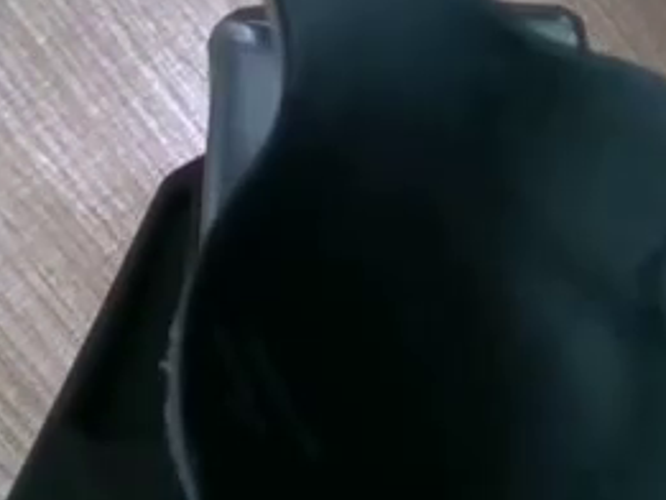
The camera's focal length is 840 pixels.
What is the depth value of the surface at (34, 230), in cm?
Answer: That's 15.6cm.
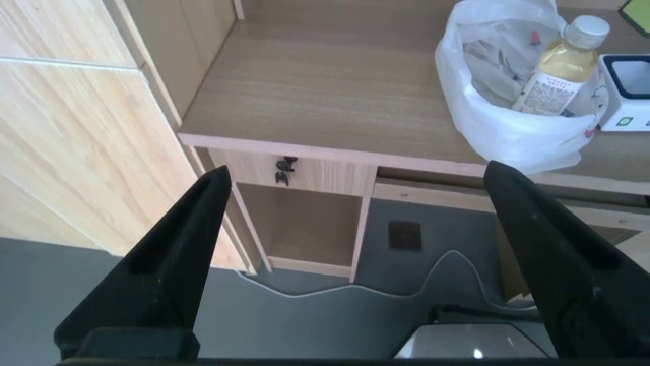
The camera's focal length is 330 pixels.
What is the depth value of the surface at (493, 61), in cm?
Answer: That's 60.5cm.
